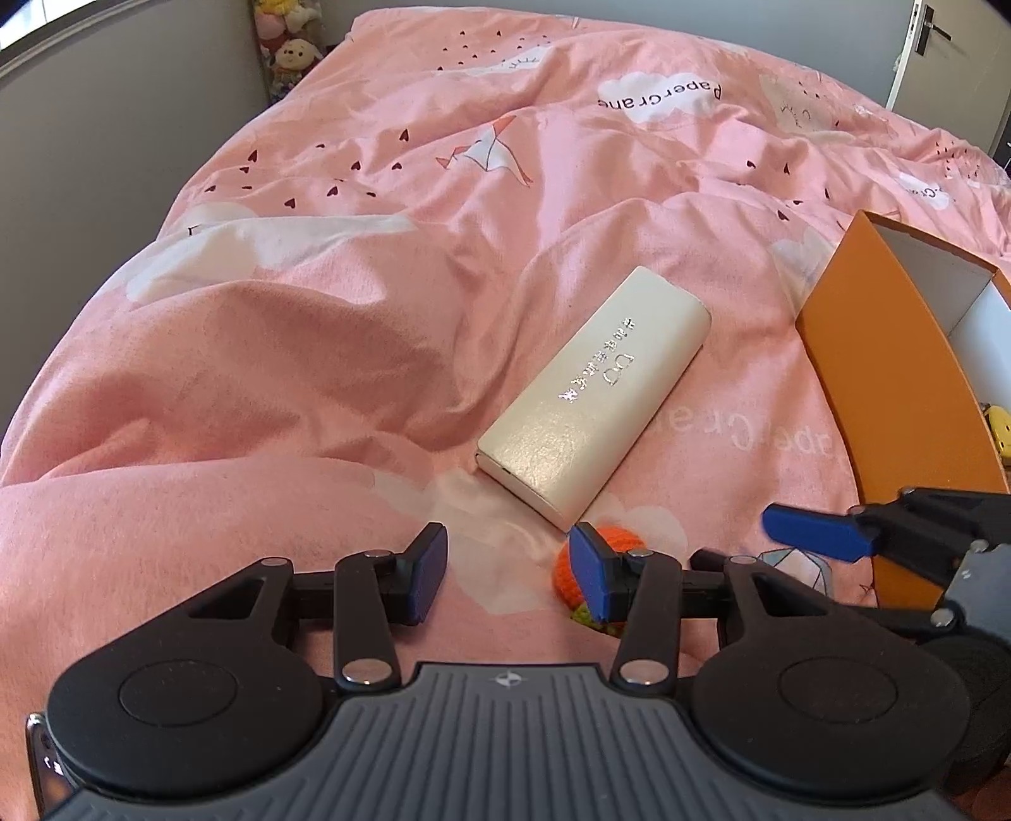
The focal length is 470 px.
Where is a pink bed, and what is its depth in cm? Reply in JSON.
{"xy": [316, 354], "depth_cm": 19.7}
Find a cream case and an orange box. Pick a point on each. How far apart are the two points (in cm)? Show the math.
Cream case: pixel (598, 395), depth: about 23.2 cm
Orange box: pixel (885, 354), depth: about 21.3 cm
Gap in the image plane: about 18.3 cm
Depth gap = 23.2 - 21.3 = 1.9 cm
Straight-line distance = sqrt(gap in the image plane^2 + depth gap^2) = sqrt(18.3^2 + 1.9^2) = 18.4 cm
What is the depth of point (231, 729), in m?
0.043
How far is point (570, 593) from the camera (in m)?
0.187
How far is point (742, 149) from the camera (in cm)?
41.8
